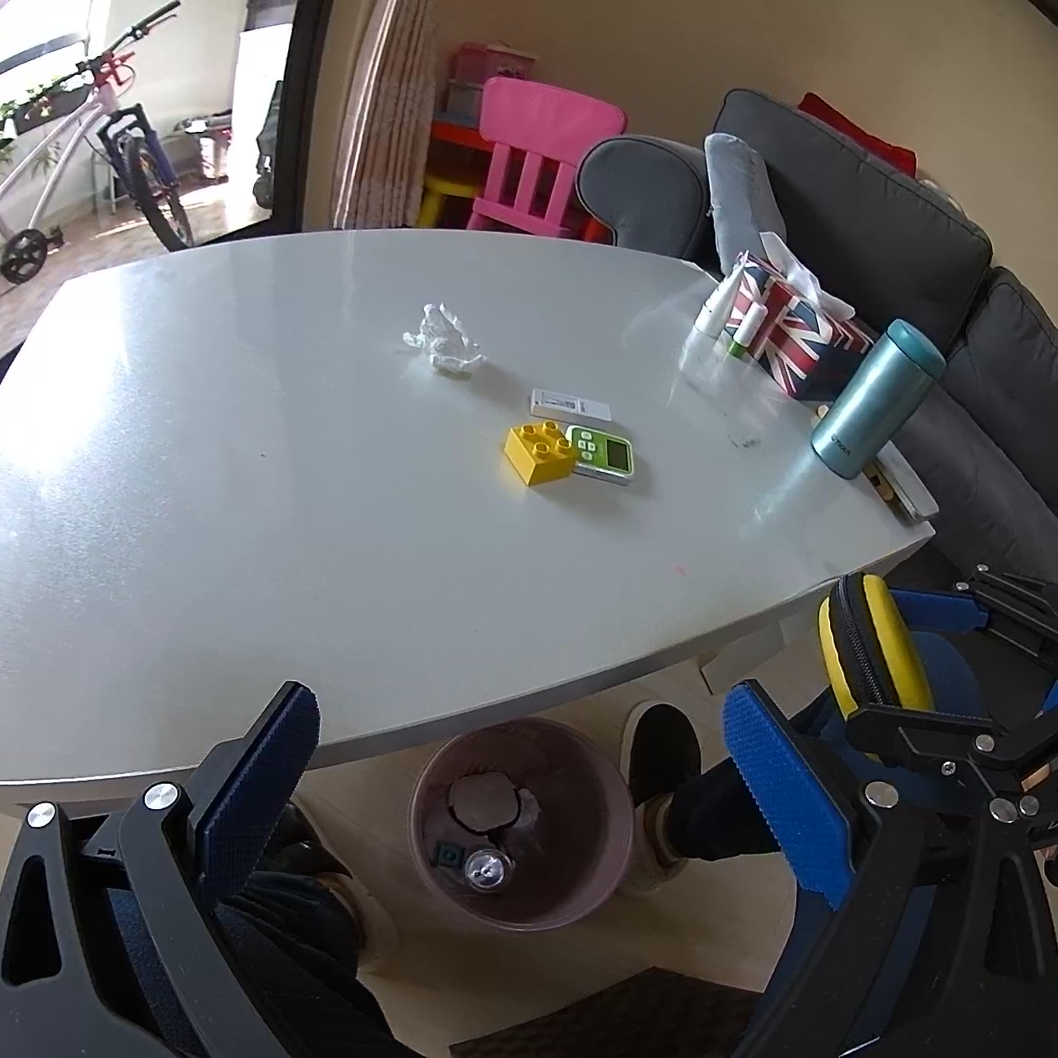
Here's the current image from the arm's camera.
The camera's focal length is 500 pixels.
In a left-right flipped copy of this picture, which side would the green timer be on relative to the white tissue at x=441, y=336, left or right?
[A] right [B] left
[B]
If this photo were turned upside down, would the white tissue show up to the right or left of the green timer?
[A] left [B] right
[B]
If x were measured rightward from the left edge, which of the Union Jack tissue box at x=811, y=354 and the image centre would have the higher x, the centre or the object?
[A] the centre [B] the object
[B]
